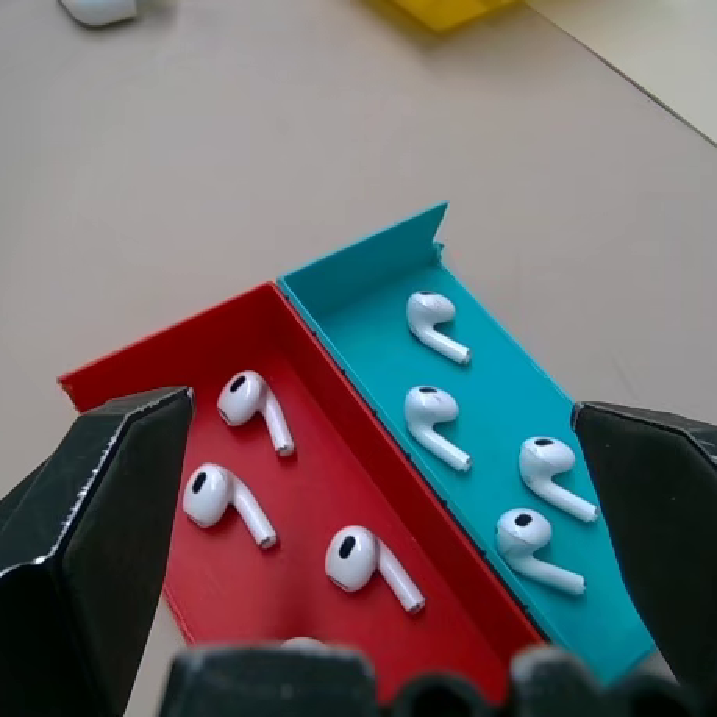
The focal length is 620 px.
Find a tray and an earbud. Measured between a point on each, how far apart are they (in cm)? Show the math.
Tray: pixel (233, 592), depth ≈ 17.6 cm
Earbud: pixel (355, 553), depth ≈ 17.3 cm
Difference in the image plane ≈ 3.7 cm
Depth difference = 17.6 - 17.3 = 0.3 cm
Distance = √(difference in the image plane² + depth difference²) = √(3.7² + 0.3²) = 3.7 cm
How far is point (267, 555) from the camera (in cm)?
18.2
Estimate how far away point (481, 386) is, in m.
0.218
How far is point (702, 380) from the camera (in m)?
0.223
